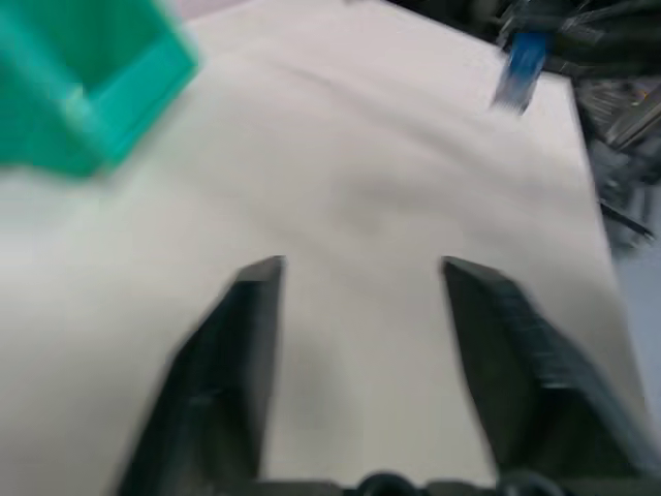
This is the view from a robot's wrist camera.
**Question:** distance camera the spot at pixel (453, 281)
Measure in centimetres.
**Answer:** around 9.9 centimetres

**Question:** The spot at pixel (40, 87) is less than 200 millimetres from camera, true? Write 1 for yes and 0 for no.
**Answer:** 1

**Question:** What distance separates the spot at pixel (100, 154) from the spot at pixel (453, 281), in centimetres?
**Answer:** around 15.8 centimetres

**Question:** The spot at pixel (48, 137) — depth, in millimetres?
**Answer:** around 170 millimetres

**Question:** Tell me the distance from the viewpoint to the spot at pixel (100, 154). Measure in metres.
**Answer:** around 0.175 metres

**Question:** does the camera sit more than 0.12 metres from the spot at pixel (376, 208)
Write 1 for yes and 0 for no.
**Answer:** 1

